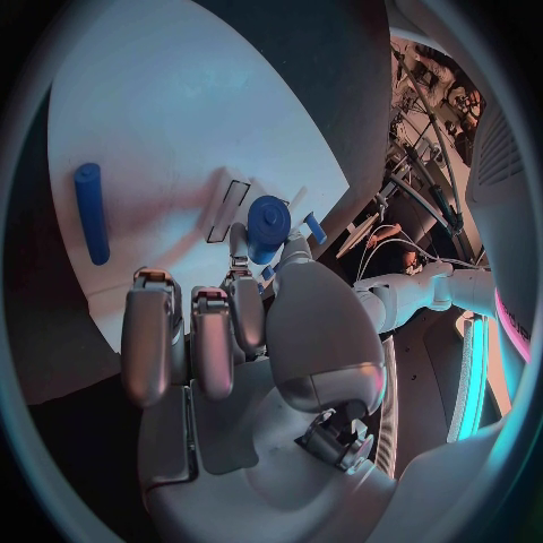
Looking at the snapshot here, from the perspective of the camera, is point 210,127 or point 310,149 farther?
point 310,149

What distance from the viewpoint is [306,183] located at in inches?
6.81

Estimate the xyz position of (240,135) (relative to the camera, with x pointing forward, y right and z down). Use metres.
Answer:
(0.084, -0.018, -0.072)

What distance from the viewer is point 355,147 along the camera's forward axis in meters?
0.178

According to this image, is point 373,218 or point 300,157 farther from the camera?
point 373,218

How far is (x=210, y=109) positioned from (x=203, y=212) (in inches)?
2.54

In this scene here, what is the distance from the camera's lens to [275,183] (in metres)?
0.141

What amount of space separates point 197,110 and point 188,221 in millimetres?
68

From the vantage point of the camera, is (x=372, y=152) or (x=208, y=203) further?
(x=372, y=152)

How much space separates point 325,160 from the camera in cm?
15.8

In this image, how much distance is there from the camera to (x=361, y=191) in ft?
1.191

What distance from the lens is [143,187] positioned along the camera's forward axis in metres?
0.067

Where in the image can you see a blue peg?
(89, 210)

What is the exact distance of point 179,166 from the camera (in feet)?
0.247

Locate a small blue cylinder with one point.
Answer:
(267,224)

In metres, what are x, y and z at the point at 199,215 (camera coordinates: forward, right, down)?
(0.113, -0.055, -0.036)

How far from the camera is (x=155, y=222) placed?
90 mm

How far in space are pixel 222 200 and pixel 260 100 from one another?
62 mm

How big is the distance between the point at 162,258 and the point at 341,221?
49.0cm
